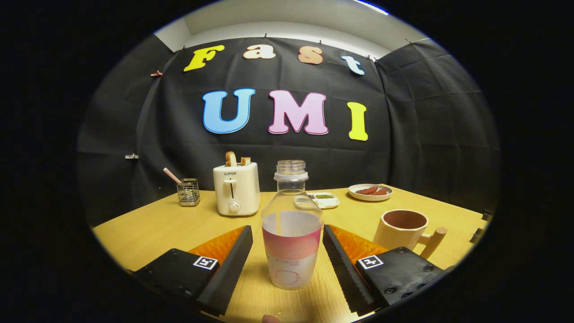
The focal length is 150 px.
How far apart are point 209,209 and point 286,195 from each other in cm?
41.7

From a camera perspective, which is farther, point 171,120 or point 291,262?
point 171,120

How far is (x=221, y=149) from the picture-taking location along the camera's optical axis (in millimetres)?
685

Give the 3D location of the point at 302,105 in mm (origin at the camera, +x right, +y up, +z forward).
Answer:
(69, 415, 786)

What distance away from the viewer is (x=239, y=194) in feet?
1.263

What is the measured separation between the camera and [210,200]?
511 mm

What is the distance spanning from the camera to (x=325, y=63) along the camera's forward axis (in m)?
0.832

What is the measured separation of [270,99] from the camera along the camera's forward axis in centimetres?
73.7

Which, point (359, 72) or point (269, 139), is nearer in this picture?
point (269, 139)

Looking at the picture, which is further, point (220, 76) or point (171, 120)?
point (220, 76)

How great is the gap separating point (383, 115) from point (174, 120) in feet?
4.956

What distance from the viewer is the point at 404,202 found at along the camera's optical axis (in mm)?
453

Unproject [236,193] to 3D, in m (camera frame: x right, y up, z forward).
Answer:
(-0.153, -0.084, 0.383)

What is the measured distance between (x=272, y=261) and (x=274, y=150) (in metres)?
0.670

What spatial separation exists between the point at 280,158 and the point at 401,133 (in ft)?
3.337

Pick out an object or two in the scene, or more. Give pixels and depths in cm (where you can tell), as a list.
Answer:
- small white tray [324,200]: 53.0 cm
- white toaster [236,189]: 38.2 cm
- wire holder [188,192]
- beige cup [400,228]
- clear plastic bottle [291,233]
- wooden table [148,233]

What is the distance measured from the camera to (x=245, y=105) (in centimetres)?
70.3

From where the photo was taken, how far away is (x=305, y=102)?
0.789 meters
